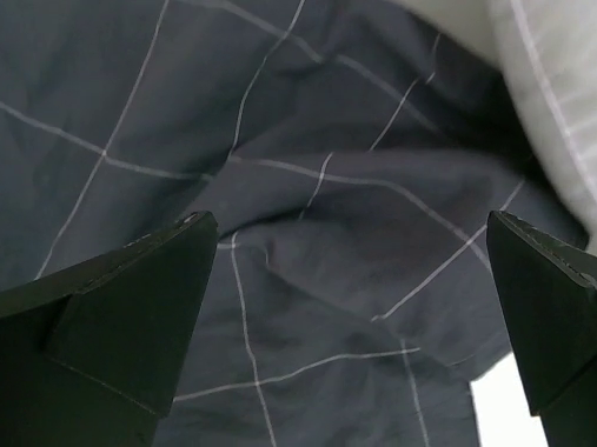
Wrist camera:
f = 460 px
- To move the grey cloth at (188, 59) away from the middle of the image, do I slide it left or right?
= left
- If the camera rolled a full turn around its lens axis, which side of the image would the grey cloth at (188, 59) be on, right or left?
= left
